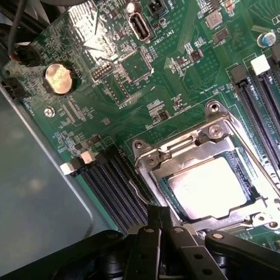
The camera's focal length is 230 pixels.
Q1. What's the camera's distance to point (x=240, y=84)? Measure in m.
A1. Close to 0.120m.

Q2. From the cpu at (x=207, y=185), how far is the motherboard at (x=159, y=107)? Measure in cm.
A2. I'd say 6.1cm.

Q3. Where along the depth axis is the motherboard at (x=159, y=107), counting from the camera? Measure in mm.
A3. Around 150mm.

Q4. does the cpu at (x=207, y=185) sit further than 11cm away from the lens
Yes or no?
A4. yes

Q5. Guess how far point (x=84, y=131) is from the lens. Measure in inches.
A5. Its depth is about 6.7in.

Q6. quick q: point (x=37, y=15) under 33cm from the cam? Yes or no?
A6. yes

